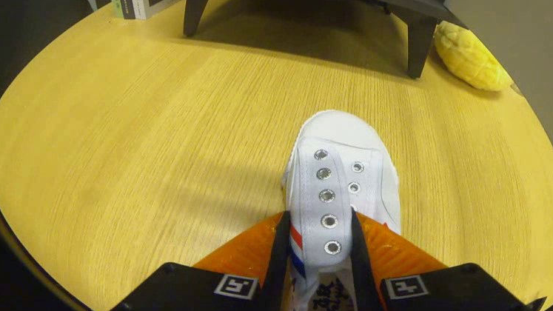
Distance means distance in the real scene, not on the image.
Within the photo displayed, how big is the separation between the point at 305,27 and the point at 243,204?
312 millimetres

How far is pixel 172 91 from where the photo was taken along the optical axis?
0.24 m

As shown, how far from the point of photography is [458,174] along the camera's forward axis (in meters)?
0.19

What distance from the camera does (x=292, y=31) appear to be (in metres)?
0.32

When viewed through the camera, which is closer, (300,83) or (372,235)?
(372,235)

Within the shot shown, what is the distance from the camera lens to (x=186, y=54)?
10.99 inches

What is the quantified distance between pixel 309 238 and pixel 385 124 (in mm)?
163

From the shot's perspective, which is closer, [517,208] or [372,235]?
[372,235]

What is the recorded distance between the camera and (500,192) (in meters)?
0.18

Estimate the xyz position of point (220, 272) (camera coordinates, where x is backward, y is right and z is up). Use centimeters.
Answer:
(-9.1, -2.6, -5.7)

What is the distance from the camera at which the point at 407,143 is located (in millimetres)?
213

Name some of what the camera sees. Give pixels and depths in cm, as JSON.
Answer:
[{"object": "white canvas shoe", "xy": [339, 171], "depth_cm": 14.1}, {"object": "wooden table", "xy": [141, 141], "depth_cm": 20.5}]

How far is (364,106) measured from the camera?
9.35 inches

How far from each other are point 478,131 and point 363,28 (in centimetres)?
27.3

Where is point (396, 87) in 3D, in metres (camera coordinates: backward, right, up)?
(-0.258, 0.145, 0.093)

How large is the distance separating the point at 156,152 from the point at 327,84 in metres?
0.19

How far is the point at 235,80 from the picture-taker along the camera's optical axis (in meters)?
0.25

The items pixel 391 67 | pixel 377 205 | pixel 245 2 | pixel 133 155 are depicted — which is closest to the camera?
pixel 377 205
